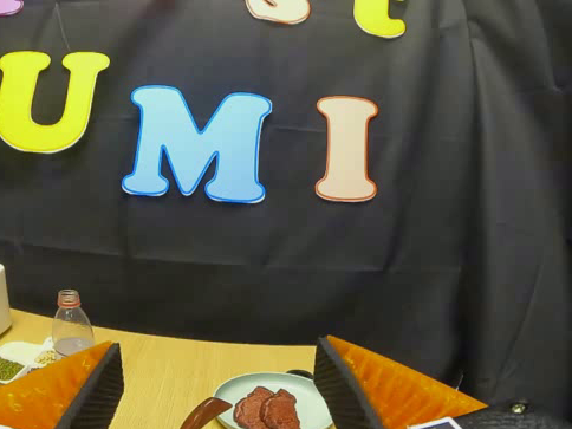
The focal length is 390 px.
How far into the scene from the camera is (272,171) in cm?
89.0

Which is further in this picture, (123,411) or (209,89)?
(209,89)

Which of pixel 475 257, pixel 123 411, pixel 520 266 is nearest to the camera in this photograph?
pixel 123 411

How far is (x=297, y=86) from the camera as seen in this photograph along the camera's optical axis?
900 millimetres

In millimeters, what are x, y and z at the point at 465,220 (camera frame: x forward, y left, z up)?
(888, -454, -24)

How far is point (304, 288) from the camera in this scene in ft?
2.949

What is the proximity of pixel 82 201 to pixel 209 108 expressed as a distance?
0.406 metres

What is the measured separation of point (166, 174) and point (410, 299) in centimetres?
68.8

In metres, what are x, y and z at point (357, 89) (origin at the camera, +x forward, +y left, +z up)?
(0.919, -0.193, 0.355)

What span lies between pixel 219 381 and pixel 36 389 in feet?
1.897

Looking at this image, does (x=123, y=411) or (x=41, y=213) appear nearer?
(x=123, y=411)

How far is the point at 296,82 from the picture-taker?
2.954ft

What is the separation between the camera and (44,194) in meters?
0.808

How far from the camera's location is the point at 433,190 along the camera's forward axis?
2.994ft

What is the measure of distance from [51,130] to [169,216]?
0.400 metres

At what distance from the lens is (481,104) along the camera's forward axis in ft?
2.892

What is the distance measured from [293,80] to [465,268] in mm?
674

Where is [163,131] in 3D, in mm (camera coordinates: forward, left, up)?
(854, 287, 223)

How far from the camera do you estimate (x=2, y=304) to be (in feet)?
1.922

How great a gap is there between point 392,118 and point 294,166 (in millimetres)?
297

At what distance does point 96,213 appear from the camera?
0.832 m

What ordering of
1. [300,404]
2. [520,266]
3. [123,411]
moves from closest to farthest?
1. [123,411]
2. [300,404]
3. [520,266]
